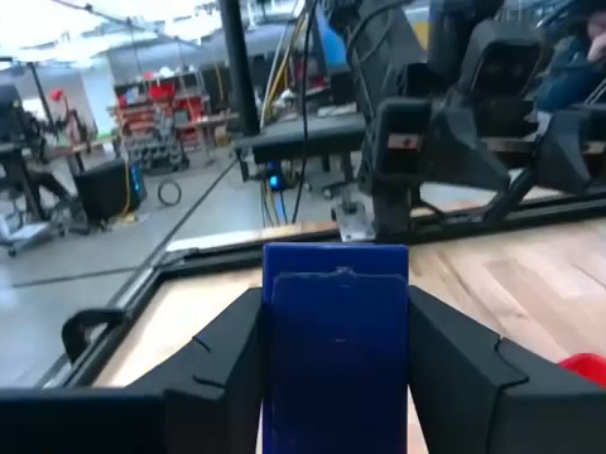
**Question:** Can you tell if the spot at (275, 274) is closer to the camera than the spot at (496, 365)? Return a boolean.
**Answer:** false

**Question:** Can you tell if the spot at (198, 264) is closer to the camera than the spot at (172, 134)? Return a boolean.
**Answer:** true

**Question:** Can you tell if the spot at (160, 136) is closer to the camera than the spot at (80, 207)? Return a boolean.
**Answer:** false

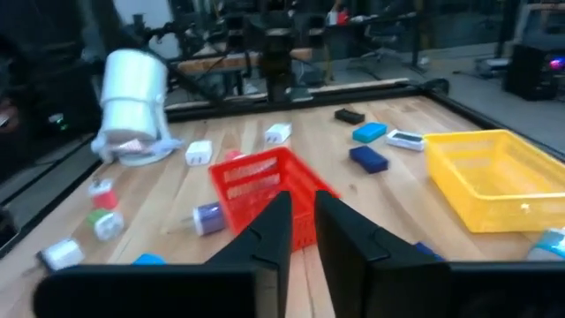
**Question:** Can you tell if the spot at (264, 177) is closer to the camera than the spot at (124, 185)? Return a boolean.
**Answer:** true

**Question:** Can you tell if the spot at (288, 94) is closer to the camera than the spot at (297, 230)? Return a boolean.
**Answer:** false

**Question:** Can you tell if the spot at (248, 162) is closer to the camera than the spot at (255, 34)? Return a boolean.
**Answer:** true

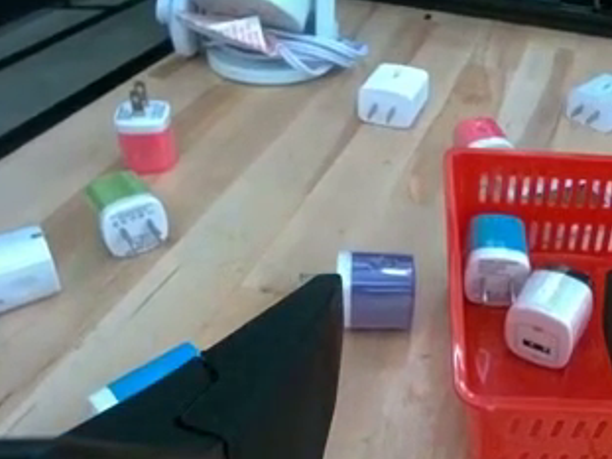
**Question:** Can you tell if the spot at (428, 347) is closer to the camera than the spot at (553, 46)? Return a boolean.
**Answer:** true

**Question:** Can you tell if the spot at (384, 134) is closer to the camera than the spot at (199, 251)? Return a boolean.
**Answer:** false

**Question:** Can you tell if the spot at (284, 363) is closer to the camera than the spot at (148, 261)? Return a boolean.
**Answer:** true

